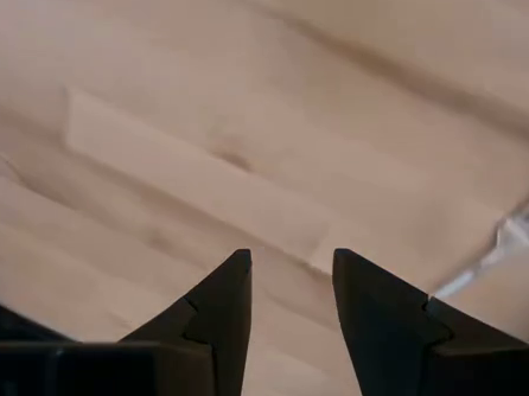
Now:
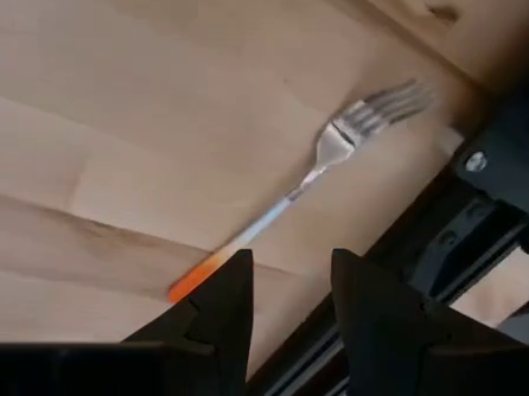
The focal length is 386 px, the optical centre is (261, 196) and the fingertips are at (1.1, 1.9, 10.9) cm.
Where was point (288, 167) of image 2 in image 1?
[472, 248]
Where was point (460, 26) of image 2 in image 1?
out of view
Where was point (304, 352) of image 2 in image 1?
out of view
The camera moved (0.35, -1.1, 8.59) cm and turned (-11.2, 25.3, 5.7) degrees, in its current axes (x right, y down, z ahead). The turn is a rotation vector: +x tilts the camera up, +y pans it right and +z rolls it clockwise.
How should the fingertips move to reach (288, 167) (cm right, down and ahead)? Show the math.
Match in image 1: (472, 248)
Lens distortion: small
With the camera's turn undone = (472, 248) rotated by (11.2, -25.3, -5.7) degrees = (283, 159)
Parallax in y = 159 − 167 = -8 px, too small to triangulate
Depth ≈ 18.0 cm
Right of the camera = (x − centre x) × depth / focal length = (288 − 261) × 18.0 / 386 = 1.3 cm
Down from the camera = (y − centre y) × depth / focal length = (167 − 196) × 18.0 / 386 = -1.4 cm
Offset = (right, down, depth) − fingertips = (1.3, -1.4, 18.0) − (1.1, 1.9, 10.9) = (0.2, -3.3, 7.1) cm
Between the fingers? no
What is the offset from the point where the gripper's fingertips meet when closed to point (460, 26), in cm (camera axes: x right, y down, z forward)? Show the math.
Match in image 1: out of view, so can't triangulate
Depth ≈ 15.2 cm
Right of the camera ≈ 8.0 cm
Down from the camera ≈ -6.8 cm
Offset = (right, down, depth) − fingertips = (8.0, -6.8, 15.2) − (1.1, 1.9, 10.9) = (6.9, -8.7, 4.3) cm
Between the fingers? no
